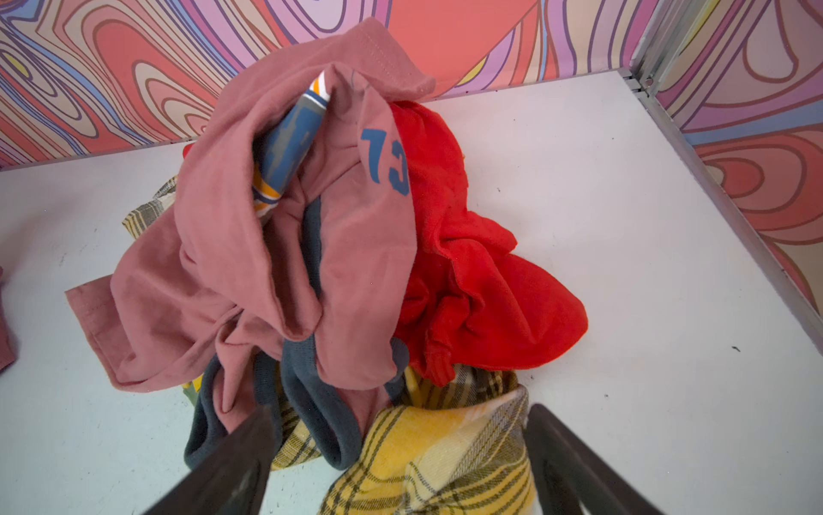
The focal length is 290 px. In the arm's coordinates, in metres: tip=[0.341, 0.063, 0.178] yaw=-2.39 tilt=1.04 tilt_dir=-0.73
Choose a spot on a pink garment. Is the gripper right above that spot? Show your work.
Pink garment: at (250, 301)
Spot straight below the gripper: (419, 435)
Offset right in the image ≈ -0.090 m
Offset up in the image ≈ 0.062 m
Image right, in the arm's axes = (cos(yaw), sin(yaw)) = (cos(-2.39), sin(-2.39)) = (-0.731, -0.683)
Image up, in the arm's axes = (-sin(yaw), cos(yaw)) = (0.683, -0.731)
Move = offset right × image right + offset up × image up = -0.090 × (-0.731, -0.683) + 0.062 × (0.683, -0.731) = (0.108, 0.016) m
Target = tip + move = (0.341, 0.063) + (0.108, 0.016) = (0.449, 0.079) m
Distance to move = √(0.108² + 0.016²) = 0.109 m
Lined up (within 0.02 m)? 0.109 ≥ 0.02, so no
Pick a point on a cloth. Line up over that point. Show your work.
Cloth: at (490, 313)
Spot straight below the gripper: (419, 435)
Offset right in the image ≈ 0.057 m
Offset up in the image ≈ 0.074 m
Image right, in the arm's axes = (cos(yaw), sin(yaw)) = (cos(-2.39), sin(-2.39)) = (-0.731, -0.683)
Image up, in the arm's axes = (-sin(yaw), cos(yaw)) = (0.683, -0.731)
Move = offset right × image right + offset up × image up = 0.057 × (-0.731, -0.683) + 0.074 × (0.683, -0.731) = (0.009, -0.093) m
Target = tip + move = (0.341, 0.063) + (0.009, -0.093) = (0.350, -0.030) m
Distance to move = √(0.009² + (-0.093)²) = 0.093 m
Lined up to begin with (within 0.02 m)? 0.093 ≥ 0.02, so no
